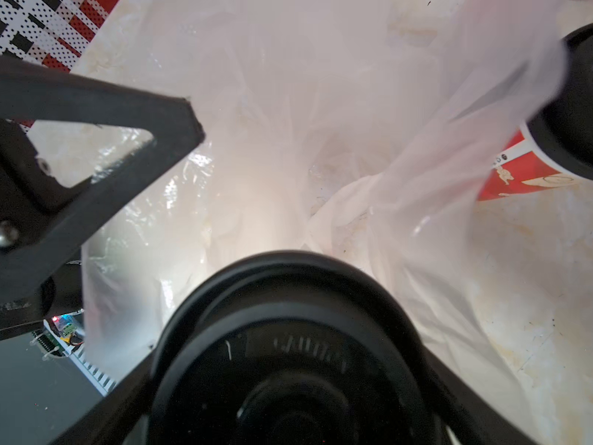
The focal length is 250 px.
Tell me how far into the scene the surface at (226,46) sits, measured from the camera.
~36.9 centimeters.

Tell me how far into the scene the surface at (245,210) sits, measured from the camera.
~34.4 centimeters.

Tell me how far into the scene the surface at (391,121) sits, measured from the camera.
~33.3 centimeters.

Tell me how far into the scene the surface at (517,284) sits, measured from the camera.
~30.1 centimeters.

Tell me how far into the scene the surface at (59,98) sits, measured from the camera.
~6.7 centimeters.

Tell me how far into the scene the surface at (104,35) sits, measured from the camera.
~39.5 centimeters.

